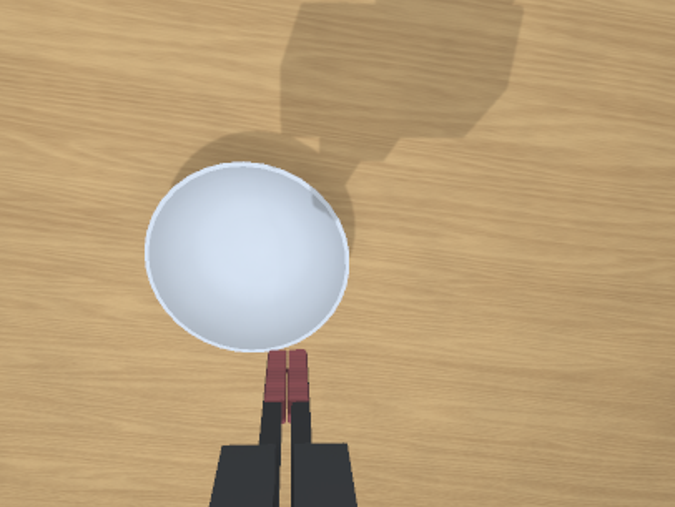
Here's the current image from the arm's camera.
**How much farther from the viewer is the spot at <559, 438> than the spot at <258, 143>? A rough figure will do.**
137 millimeters

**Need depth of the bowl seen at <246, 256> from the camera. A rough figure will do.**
287 millimeters

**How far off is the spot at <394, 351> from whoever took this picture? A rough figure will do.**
340 millimeters

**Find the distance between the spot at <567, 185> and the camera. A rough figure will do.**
303 millimeters

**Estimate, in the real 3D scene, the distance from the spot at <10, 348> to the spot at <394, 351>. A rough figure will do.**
361 millimeters

